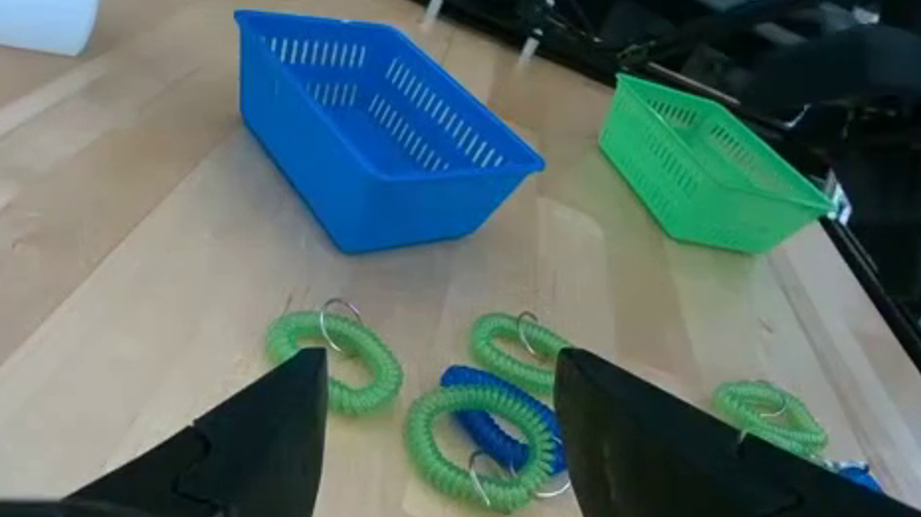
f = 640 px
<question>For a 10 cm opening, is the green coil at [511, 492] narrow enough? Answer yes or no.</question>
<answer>Yes</answer>
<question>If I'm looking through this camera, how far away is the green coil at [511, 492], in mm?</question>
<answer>241 mm</answer>
